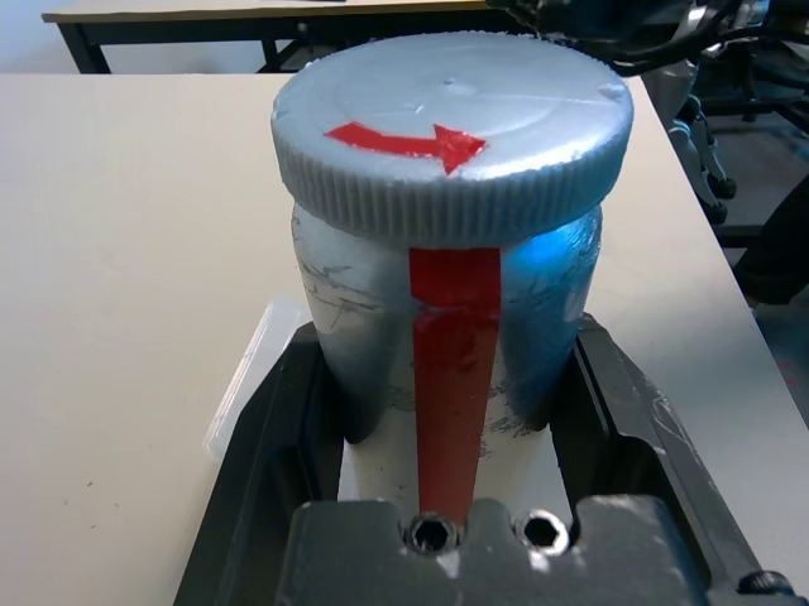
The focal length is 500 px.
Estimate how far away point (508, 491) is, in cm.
11.0
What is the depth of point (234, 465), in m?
0.08
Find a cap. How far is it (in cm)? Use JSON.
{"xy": [464, 139], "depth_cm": 6.6}
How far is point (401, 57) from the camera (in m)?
0.09
